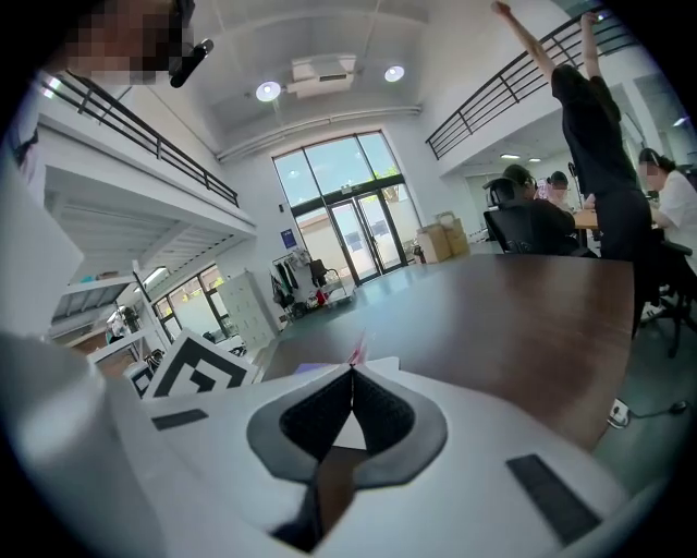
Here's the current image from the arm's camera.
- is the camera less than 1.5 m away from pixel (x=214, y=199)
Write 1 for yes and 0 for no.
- 0
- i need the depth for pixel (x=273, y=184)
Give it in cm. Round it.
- Pixel (x=273, y=184) sits about 365 cm away.
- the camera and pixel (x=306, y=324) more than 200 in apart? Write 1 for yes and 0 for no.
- 0
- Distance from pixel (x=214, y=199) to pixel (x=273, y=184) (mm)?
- roughly 2053 mm
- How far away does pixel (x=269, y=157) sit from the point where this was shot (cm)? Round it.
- It's 352 cm away.
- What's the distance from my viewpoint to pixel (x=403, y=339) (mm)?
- It's roughly 461 mm from the lens.
